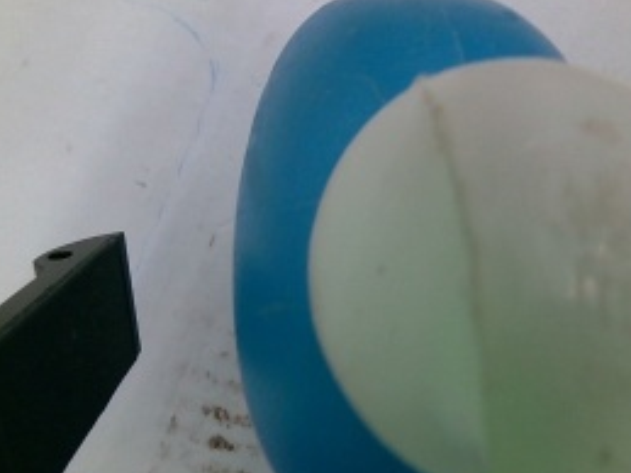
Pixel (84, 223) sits 22.7 cm from the camera.
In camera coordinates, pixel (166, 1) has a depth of 24.0 cm.
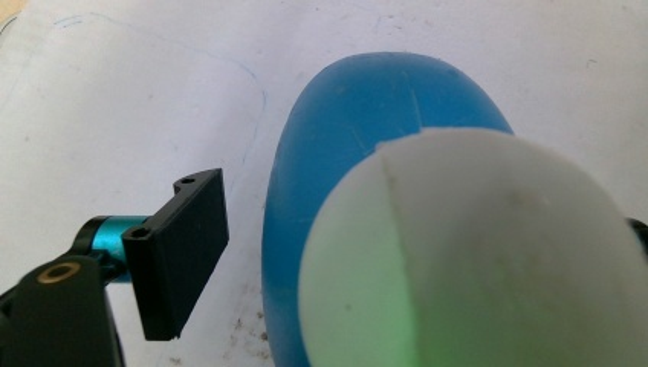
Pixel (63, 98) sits 23.5 cm from the camera.
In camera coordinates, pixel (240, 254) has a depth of 21.6 cm.
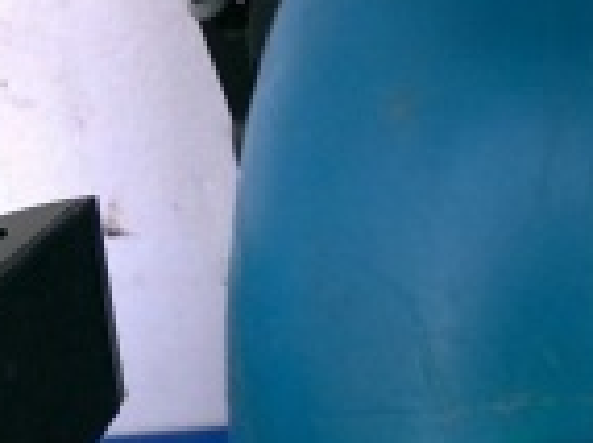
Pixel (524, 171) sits 6.9 cm from the camera.
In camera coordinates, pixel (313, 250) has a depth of 8.4 cm.
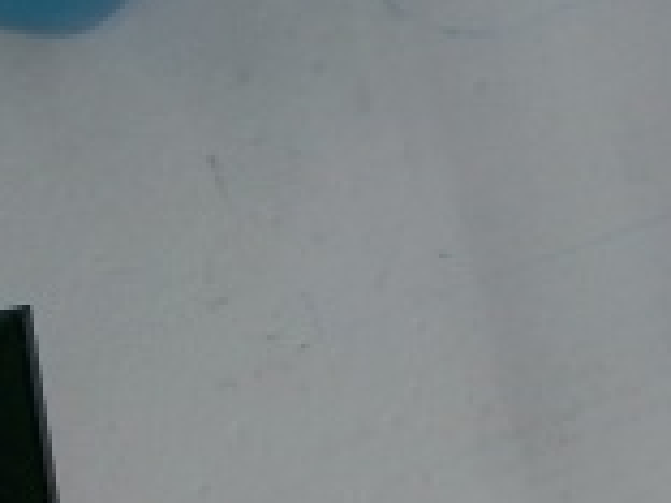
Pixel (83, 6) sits 24.4 cm from the camera.
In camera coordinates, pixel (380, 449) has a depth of 30.9 cm.
